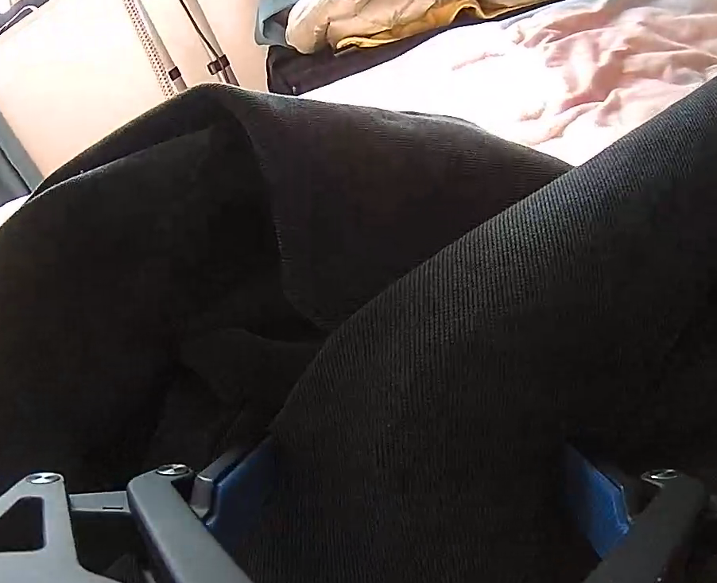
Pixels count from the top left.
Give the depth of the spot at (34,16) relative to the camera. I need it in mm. ~1342 mm.
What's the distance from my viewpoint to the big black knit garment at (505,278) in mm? ~127 mm.
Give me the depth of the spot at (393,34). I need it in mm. ~1019 mm.
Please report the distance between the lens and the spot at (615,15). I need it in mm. ~424 mm.
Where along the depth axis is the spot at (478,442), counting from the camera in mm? ~122 mm.
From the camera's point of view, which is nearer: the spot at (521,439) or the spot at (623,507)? The spot at (623,507).
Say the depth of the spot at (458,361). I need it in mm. ~124 mm.
